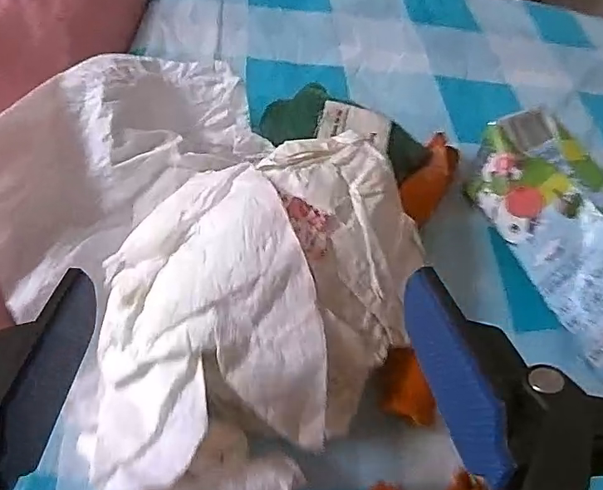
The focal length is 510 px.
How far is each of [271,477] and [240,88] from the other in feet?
0.51

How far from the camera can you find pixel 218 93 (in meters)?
0.22

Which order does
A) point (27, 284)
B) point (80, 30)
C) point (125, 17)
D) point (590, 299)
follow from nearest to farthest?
point (27, 284)
point (590, 299)
point (80, 30)
point (125, 17)

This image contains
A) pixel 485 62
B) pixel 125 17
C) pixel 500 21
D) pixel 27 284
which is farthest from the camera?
pixel 500 21

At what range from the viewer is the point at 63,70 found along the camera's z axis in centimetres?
21.4

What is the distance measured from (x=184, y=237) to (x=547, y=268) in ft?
0.48

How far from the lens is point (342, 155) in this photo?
0.19 meters

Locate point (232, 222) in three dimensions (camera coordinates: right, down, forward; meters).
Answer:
(-0.022, -0.007, 0.161)

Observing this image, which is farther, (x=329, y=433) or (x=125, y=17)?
(x=125, y=17)

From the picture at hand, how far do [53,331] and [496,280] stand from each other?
183 mm

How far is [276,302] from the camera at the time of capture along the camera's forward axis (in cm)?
15.5

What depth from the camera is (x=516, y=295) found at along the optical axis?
212 mm

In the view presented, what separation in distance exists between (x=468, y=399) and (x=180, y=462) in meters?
0.08

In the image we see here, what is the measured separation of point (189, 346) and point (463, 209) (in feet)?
0.48

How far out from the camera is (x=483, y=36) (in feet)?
1.07

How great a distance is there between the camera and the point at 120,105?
193 mm

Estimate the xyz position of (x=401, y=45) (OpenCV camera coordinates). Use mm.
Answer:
(65, -123, 302)

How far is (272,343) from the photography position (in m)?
0.15

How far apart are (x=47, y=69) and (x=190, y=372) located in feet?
0.51

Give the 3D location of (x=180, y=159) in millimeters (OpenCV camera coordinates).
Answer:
(-48, -33, 196)

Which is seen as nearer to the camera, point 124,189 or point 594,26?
point 124,189

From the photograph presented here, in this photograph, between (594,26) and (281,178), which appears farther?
(594,26)

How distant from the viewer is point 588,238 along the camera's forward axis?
0.613 ft
